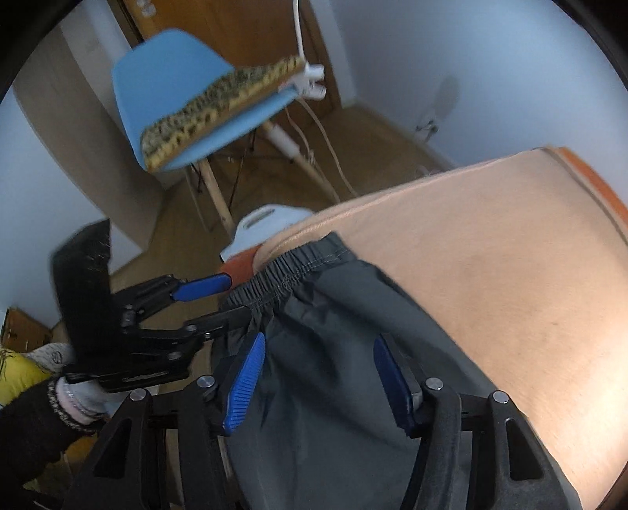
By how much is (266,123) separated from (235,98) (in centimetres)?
20.8

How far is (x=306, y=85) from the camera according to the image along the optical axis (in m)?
0.378

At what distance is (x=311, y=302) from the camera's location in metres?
0.174

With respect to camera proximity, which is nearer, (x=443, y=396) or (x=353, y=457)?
(x=443, y=396)

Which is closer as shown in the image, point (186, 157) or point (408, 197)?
point (408, 197)

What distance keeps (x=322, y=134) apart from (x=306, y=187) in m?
0.389

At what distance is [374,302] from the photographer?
0.158m

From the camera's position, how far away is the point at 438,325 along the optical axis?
0.145 meters

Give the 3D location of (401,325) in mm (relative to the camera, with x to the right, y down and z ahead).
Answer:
(55, 37, 145)

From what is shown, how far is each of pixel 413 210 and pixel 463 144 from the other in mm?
567

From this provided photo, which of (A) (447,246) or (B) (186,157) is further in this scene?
(B) (186,157)

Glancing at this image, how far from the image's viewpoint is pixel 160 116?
47.4cm

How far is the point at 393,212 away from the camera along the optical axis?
0.225m

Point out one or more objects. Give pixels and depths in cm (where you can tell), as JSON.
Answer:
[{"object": "blue chair", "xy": [165, 79]}, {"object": "leopard-print cushion", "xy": [220, 106], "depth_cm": 31.9}]

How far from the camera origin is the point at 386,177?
2.485ft

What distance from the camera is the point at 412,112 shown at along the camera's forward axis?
0.706 metres

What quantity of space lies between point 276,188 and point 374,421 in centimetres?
92.2

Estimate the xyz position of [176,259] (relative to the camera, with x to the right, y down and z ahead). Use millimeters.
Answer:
(-602, -39, 929)
